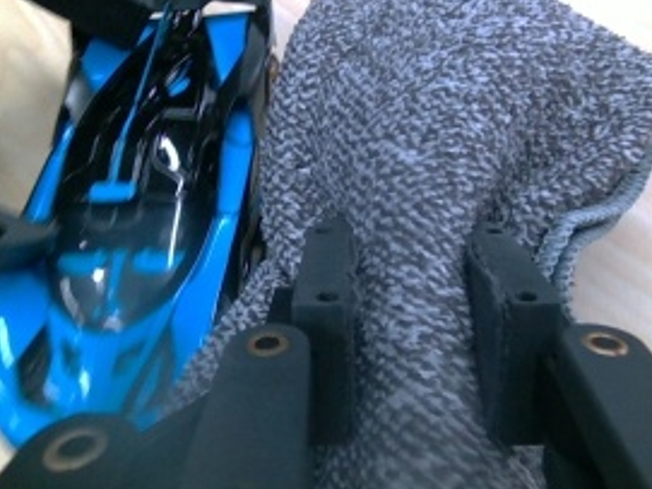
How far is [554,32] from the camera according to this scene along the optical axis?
8.9 cm

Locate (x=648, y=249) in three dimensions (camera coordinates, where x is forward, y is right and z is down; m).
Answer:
(0.150, 0.096, 0.001)

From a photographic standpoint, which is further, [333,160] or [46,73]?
[46,73]

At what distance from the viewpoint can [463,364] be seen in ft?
0.226

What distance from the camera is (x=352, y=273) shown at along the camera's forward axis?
0.243 ft

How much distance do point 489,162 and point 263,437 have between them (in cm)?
5.4

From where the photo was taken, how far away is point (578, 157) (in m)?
0.088

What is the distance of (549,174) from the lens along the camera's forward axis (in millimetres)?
88

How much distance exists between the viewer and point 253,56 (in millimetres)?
161

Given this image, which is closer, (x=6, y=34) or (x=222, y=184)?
(x=222, y=184)

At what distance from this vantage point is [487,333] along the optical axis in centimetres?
6.7

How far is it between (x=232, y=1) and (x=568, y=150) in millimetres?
126

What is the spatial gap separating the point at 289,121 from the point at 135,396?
7.2 cm

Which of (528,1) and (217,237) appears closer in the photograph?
(528,1)

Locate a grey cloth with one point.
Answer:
[451, 145]

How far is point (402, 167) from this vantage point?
0.079 metres

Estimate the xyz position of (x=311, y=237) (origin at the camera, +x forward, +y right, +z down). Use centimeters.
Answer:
(8.0, -0.2, -0.1)
